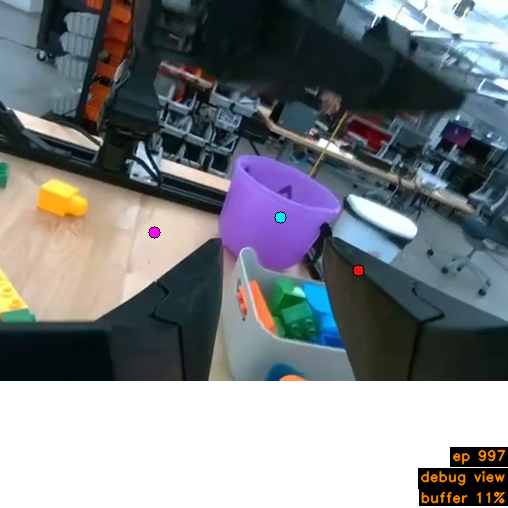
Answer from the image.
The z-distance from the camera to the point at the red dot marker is 8.1 centimeters.
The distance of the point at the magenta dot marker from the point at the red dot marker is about 45.4 centimeters.
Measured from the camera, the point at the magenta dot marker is 49.9 centimeters away.
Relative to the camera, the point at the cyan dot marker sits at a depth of 47.6 centimeters.
